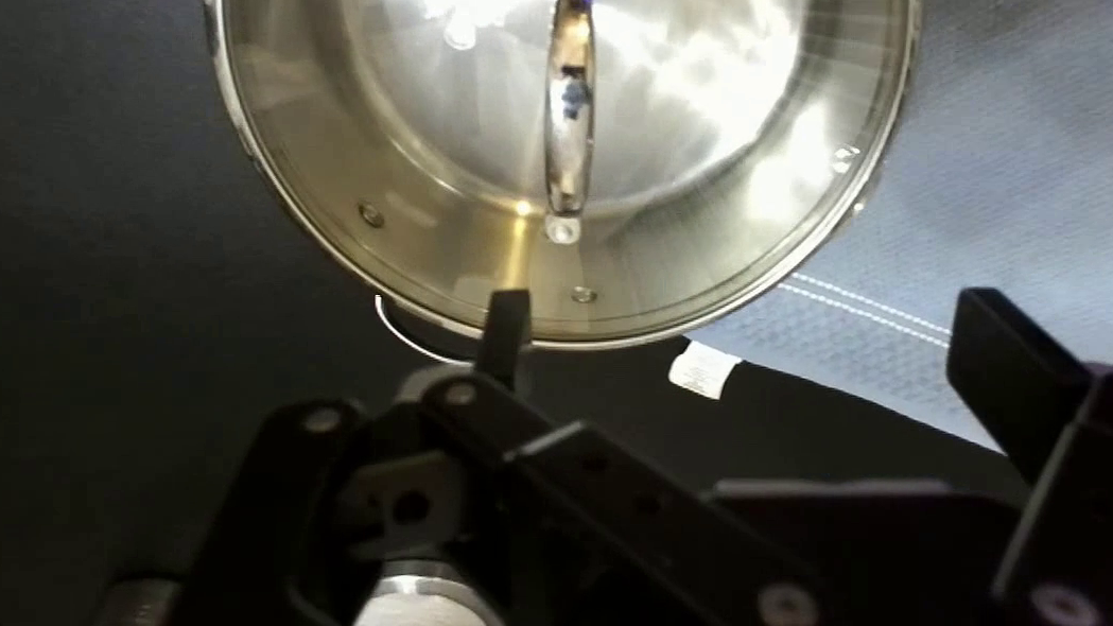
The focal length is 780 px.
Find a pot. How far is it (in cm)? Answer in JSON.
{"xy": [631, 184], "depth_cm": 41.3}
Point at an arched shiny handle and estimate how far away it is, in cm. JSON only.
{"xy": [570, 88], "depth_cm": 21.7}
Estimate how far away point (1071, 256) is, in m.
0.446
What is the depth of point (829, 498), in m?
0.097
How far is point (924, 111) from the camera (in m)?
0.404
